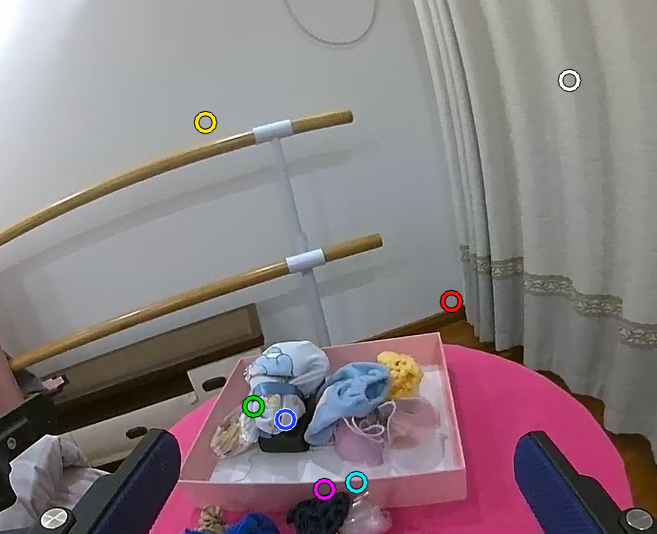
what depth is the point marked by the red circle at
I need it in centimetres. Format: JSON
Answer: {"result_cm": 206.5}
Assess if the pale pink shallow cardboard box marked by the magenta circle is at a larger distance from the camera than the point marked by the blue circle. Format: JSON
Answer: {"result": false}
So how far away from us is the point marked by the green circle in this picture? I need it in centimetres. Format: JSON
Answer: {"result_cm": 39.9}
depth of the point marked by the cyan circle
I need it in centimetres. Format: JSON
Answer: {"result_cm": 30.9}
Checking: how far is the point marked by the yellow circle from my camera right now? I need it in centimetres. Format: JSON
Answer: {"result_cm": 153.4}
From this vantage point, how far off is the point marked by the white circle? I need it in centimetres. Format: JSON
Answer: {"result_cm": 87.7}
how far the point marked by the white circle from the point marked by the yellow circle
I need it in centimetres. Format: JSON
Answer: {"result_cm": 134.1}
